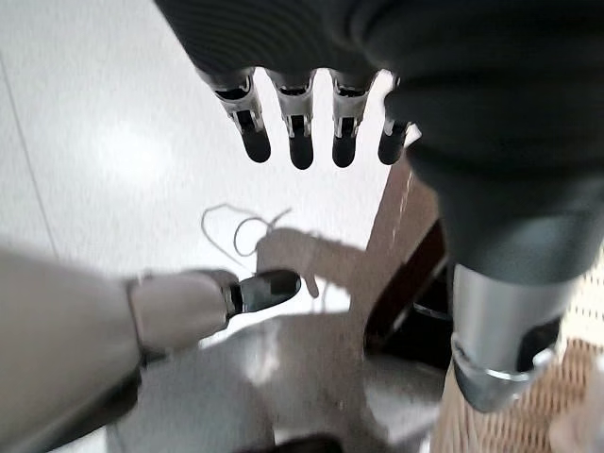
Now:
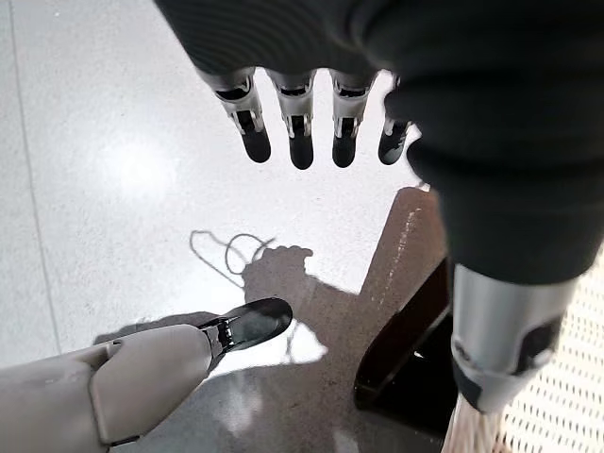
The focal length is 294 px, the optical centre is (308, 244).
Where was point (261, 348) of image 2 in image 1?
[273, 311]
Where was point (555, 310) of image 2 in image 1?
on the gripper
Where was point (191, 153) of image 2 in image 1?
[182, 124]
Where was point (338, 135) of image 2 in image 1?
on the gripper
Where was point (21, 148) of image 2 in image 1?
[15, 133]
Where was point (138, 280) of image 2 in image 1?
[145, 252]
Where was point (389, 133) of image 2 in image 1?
on the gripper
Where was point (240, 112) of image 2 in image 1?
on the gripper
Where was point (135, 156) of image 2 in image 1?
[127, 131]
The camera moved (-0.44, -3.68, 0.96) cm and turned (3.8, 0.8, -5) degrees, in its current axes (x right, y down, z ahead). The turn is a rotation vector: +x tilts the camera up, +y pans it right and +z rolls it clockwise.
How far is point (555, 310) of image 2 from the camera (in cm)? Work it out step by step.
Match in image 1: it moves with the camera, so can't triangulate
Depth ≈ 6.7 cm
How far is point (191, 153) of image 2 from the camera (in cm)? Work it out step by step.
Match in image 1: (182, 124)
Lens distortion: small
With the camera's turn undone = (182, 124) rotated by (-3.8, -0.8, 5) degrees = (190, 135)
Disparity in y = 135 − 153 = -18 px
Pixels from centre = 135 − 244 = -109 px
Depth = (focal length × move down − pixels from centre × move ahead) / disparity = (294 × (-3.68) − (-109) × 0.96) / (-18) = (-1081.92 − (-104.64)) / (-18) = -977.28 / (-18) = 54.3 cm
